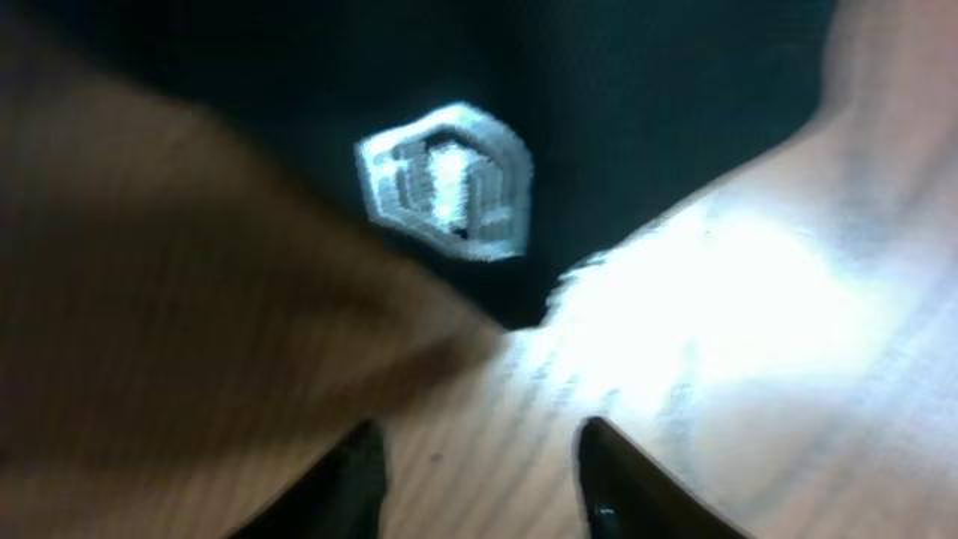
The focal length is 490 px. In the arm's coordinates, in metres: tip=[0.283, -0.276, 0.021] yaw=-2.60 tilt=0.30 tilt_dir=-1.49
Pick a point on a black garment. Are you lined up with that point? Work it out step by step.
Black garment: at (647, 90)
Spot straight below the gripper: (462, 379)
Offset right in the picture ≈ 0.043 m
Offset up in the picture ≈ 0.071 m
Picture right, in the arm's axes = (cos(yaw), sin(yaw)) = (cos(-2.60), sin(-2.60)) = (-0.857, -0.516)
Picture up, in the arm's axes = (-sin(yaw), cos(yaw)) = (0.516, -0.857)
Move = offset right * picture right + offset up * picture up = 0.043 * (-0.857, -0.516) + 0.071 * (0.516, -0.857) = (0.000, -0.083) m
New position = tip + move = (0.283, -0.276) + (0.000, -0.083) = (0.283, -0.359) m
Distance to move = sqrt(0.000^2 + (-0.083)^2) = 0.083 m
Lined up (within 0.02 m)? 0.083 >= 0.02, so no
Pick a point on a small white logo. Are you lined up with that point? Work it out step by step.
Small white logo: at (443, 165)
Spot straight below the gripper: (462, 379)
Offset right in the picture ≈ -0.004 m
Offset up in the picture ≈ 0.053 m
Picture right, in the arm's axes = (cos(yaw), sin(yaw)) = (cos(-2.60), sin(-2.60)) = (-0.857, -0.516)
Picture up, in the arm's axes = (-sin(yaw), cos(yaw)) = (0.516, -0.857)
Move = offset right * picture right + offset up * picture up = -0.004 * (-0.857, -0.516) + 0.053 * (0.516, -0.857) = (0.031, -0.043) m
New position = tip + move = (0.283, -0.276) + (0.031, -0.043) = (0.314, -0.319) m
Distance to move = sqrt(0.031^2 + (-0.043)^2) = 0.053 m
Lined up (within 0.02 m)? 0.053 >= 0.02, so no
